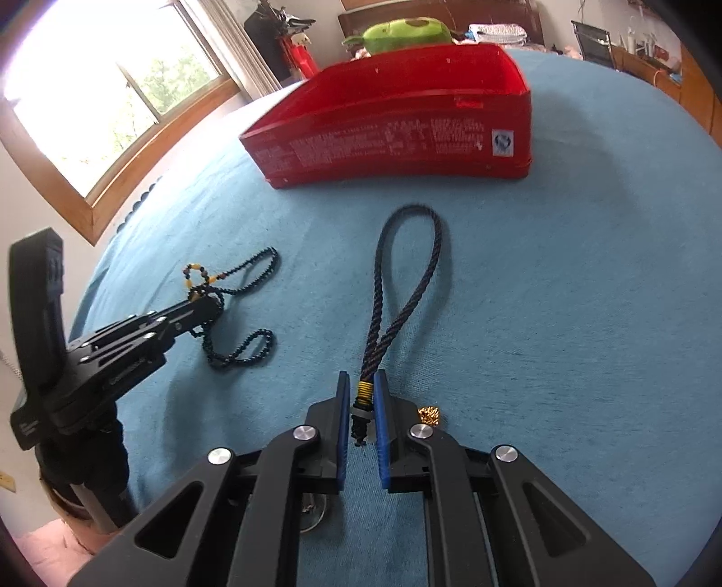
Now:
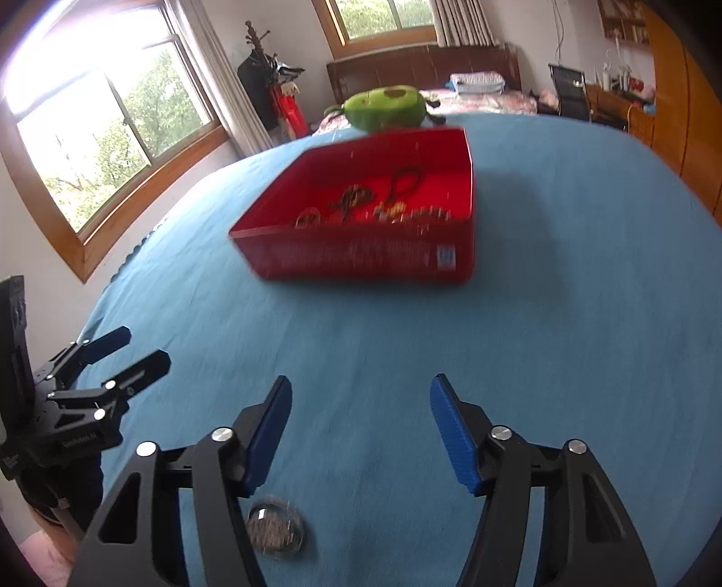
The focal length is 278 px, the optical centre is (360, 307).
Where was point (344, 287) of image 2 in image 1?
[378, 182]
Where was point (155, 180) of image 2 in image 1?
[164, 136]
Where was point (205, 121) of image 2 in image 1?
[214, 76]
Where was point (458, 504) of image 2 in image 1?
[544, 447]
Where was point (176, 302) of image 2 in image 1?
[182, 230]
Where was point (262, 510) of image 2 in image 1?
hidden
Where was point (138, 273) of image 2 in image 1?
[145, 216]
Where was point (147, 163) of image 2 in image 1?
[154, 121]
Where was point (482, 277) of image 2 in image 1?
[540, 175]
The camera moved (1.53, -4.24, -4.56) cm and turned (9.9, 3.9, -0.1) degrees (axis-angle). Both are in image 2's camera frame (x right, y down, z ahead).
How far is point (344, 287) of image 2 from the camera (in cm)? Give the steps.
Same point in image 1: (378, 182)
Lens distortion: too large to triangulate
Depth by eye ≈ 26.2 cm
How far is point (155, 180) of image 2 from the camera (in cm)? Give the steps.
Same point in image 1: (164, 136)
Lens distortion: too large to triangulate
Depth by eye ≈ 116.8 cm
